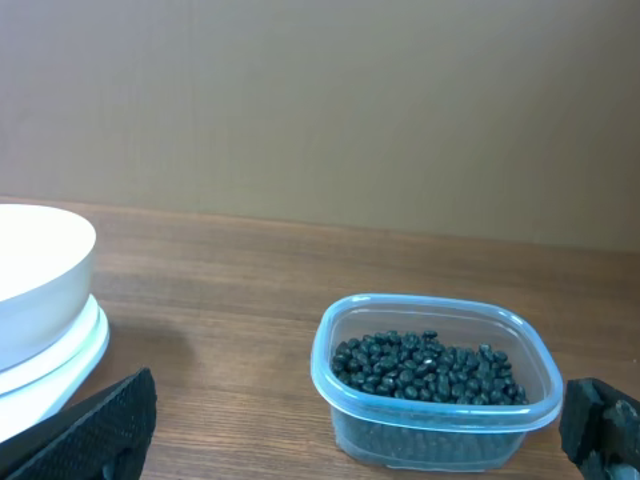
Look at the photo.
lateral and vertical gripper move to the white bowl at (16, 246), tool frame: left by 29.2 centimetres, down by 8.1 centimetres
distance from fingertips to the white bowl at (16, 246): 39.1 centimetres
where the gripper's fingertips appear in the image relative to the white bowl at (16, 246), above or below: below
